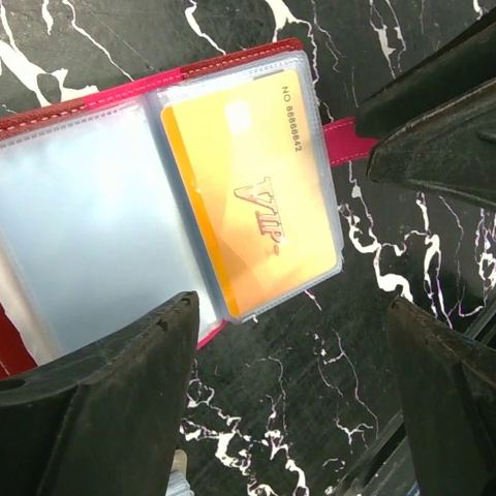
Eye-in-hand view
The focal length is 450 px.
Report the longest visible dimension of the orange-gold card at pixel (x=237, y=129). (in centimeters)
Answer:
About 8.5cm.
